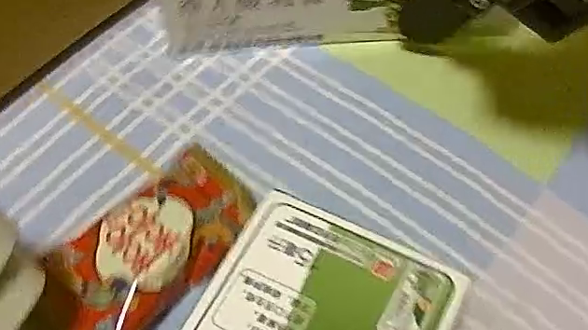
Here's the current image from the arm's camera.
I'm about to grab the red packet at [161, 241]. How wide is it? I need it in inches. 1 in
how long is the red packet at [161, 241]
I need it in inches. 2 in
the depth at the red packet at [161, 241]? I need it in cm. 17 cm
